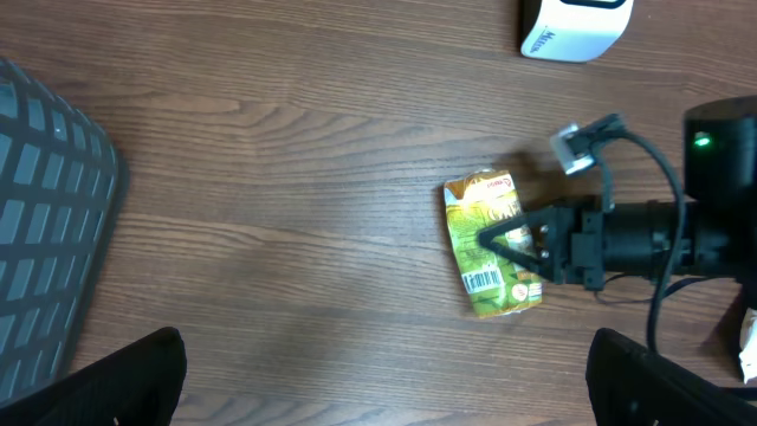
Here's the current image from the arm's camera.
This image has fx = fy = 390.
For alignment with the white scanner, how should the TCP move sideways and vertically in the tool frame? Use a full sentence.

Before approaching the white scanner, the arm must first move 7.3 inches to the right and 2.8 inches up.

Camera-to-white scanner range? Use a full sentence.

From where the picture was taken, the white scanner is about 14.4 inches away.

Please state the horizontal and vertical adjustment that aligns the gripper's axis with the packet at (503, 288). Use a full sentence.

The alignment correction needed for the packet at (503, 288) in the gripper's frame is 4.3 inches to the right and 5.4 inches down.

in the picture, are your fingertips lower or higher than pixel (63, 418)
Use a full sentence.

In the picture, the fingertips appear higher than pixel (63, 418).

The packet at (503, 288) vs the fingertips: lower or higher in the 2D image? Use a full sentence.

In the 2D image, the packet at (503, 288) appears higher than the fingertips.

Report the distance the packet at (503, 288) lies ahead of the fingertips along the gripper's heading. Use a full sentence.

Moving straight along its axis, the tool tip reaches the level of the packet at (503, 288) after 8.2 inches.

